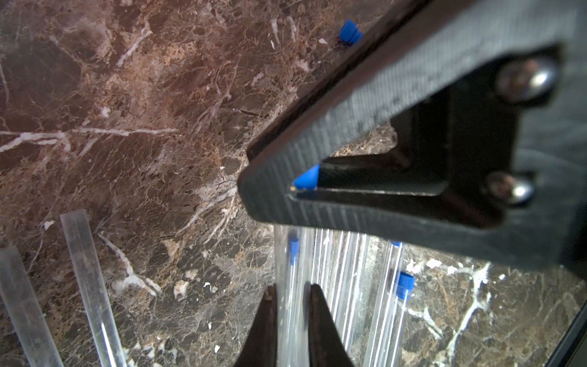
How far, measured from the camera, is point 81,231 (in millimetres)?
173

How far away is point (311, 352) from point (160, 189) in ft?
0.57

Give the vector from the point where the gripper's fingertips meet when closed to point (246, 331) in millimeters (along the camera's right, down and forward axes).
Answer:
(-38, 79, 91)

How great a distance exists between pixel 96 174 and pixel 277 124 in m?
0.20

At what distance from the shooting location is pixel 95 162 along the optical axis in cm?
18.0

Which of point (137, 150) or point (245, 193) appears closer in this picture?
point (245, 193)

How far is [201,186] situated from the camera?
0.616 ft

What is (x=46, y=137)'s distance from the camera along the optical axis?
177 mm

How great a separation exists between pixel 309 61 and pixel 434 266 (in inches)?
8.95

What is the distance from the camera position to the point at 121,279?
7.03 inches

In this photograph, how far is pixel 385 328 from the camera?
0.649 feet

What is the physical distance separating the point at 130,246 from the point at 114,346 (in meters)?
0.08

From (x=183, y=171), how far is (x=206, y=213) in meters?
0.04

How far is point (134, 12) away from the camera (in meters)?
0.19

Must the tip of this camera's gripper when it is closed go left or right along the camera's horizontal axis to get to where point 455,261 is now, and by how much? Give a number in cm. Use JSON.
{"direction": "right", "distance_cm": 16.9}

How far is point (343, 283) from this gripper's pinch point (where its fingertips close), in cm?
12.1

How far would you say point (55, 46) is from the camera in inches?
7.09

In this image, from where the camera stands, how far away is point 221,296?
0.608 feet

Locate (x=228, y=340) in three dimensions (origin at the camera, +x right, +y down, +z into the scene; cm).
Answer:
(-5.4, 13.6, 18.4)

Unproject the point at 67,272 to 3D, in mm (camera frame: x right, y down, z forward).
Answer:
(-188, 76, 174)

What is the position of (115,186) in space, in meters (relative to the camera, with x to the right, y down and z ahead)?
(-0.152, 0.006, 0.181)

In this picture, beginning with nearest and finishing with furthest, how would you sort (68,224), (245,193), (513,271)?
1. (245,193)
2. (68,224)
3. (513,271)

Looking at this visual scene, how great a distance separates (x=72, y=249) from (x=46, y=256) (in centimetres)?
2.3

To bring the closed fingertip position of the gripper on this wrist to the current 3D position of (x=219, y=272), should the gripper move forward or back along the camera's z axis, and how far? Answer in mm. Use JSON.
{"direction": "forward", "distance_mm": 91}

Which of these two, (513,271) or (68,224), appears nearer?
(68,224)

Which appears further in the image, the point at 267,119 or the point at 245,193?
the point at 267,119

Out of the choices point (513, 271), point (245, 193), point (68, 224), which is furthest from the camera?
point (513, 271)
